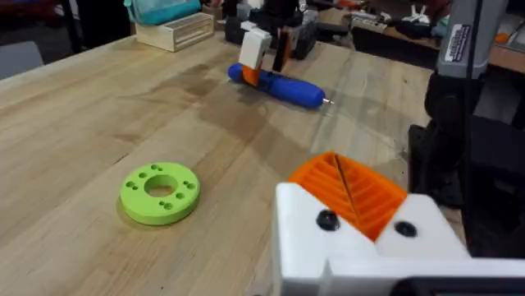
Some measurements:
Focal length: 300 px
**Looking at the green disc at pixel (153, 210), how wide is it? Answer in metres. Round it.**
roughly 0.09 metres

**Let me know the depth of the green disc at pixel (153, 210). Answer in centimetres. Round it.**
roughly 32 centimetres

